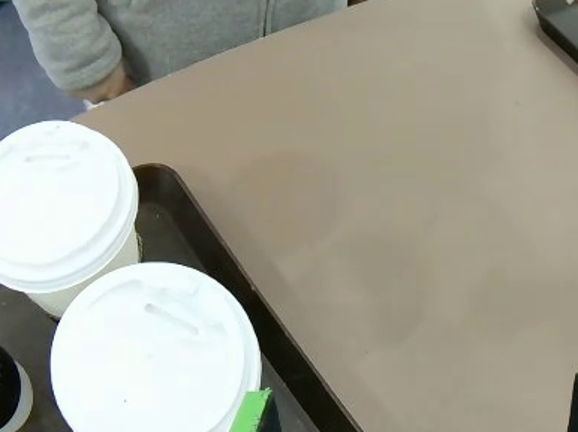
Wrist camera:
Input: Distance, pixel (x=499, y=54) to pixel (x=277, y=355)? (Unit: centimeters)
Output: 43.0
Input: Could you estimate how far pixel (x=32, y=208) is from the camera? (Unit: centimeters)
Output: 27.0
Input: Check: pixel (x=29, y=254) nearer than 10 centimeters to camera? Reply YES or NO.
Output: NO.
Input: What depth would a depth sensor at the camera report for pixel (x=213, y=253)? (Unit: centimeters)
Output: 40.8
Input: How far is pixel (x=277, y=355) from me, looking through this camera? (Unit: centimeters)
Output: 38.0
